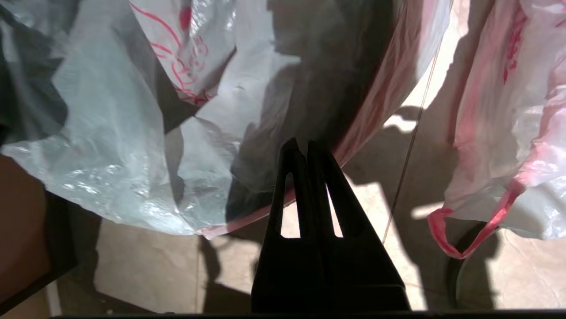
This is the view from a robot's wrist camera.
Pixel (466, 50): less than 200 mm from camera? No.
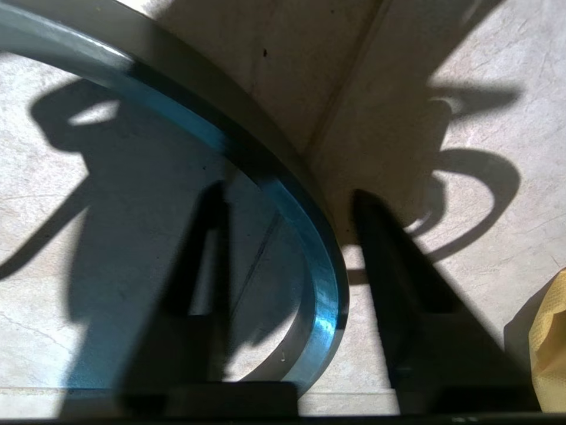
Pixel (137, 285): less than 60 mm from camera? No.
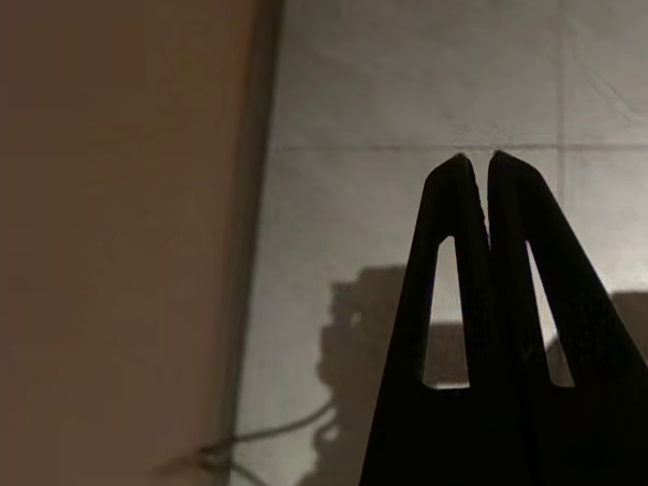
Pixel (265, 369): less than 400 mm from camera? No.
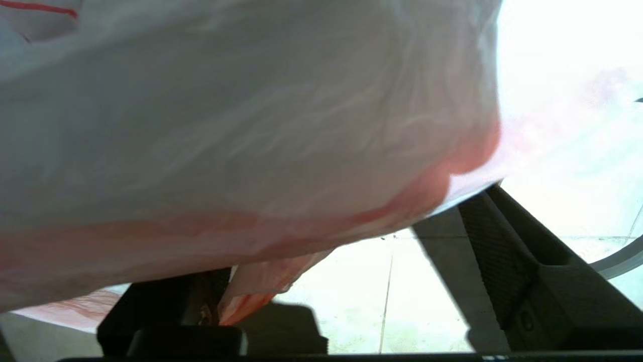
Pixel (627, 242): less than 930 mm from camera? Yes.
